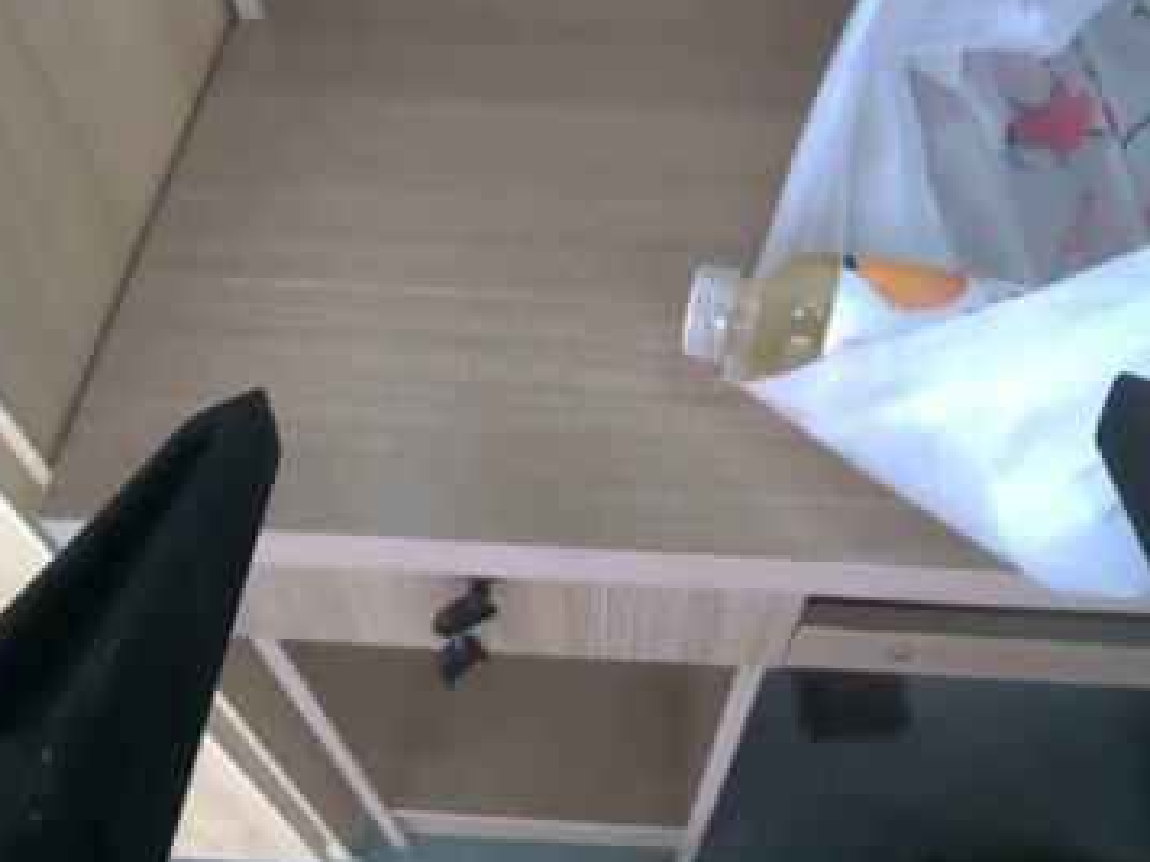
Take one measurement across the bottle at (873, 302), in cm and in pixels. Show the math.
True span ≈ 12.3 cm
Edges: (687, 328), (1007, 284)
Span in pixels = √((1007 − 687)² + (328 − 284)²) = 323 px
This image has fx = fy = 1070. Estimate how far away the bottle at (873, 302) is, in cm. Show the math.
Depth = focal length × true span / span in pixels = 1070 × 12.3 / 323 = 40.7 cm
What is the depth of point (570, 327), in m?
0.468
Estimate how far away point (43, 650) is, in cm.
9.0
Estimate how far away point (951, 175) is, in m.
0.501
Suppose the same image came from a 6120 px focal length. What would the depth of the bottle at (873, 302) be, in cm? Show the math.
Depth = focal length × true span / span in pixels = 6120 × 12.3 / 323 = 233.1 cm
